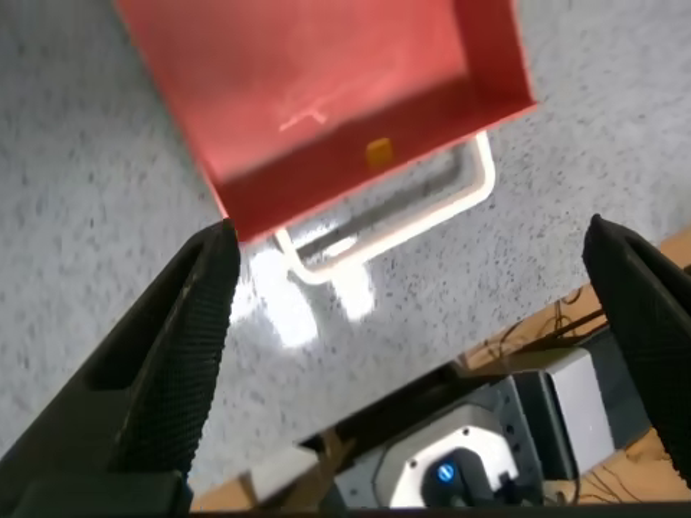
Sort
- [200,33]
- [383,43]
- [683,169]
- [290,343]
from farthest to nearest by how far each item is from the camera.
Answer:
[683,169]
[290,343]
[383,43]
[200,33]

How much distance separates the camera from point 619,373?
0.479 meters

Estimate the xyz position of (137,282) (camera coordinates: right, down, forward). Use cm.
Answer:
(-12.4, 1.4, 28.6)

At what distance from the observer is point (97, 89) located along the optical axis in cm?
25.6

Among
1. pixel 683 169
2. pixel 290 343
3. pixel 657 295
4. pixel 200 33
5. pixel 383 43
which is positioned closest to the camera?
pixel 657 295

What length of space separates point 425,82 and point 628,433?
1.503ft

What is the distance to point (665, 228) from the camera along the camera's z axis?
0.420 metres

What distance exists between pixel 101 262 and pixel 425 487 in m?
0.351

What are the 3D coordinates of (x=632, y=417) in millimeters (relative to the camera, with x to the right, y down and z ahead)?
(324, 180, 501)

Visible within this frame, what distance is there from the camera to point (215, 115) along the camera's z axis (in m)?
0.276

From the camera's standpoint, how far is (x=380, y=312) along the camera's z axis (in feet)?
1.129

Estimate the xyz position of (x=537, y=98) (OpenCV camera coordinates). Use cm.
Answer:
(14.6, -12.1, 34.1)

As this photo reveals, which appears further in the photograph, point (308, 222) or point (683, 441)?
point (308, 222)

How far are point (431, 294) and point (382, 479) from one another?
20.3 cm

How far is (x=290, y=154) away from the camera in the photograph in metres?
0.294

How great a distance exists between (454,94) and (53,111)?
9.47 inches

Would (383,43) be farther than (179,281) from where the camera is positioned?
Yes

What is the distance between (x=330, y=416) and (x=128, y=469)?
30.0 centimetres

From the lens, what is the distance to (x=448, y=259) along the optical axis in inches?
13.83

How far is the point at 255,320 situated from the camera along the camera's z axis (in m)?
0.315

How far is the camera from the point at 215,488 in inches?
13.24

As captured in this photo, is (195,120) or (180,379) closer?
(180,379)
